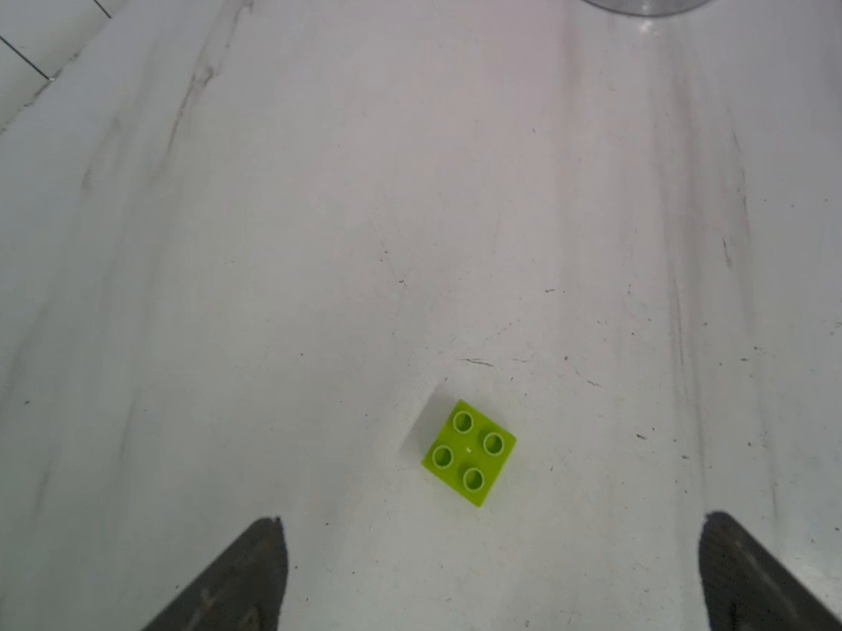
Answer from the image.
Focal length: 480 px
What gripper opening do I need for the small lime square brick? Give it in cm.
Answer:
Maybe 3.0 centimeters.
What depth does the camera see the small lime square brick at? Give it in cm.
Answer:
About 20.8 centimeters from the camera.
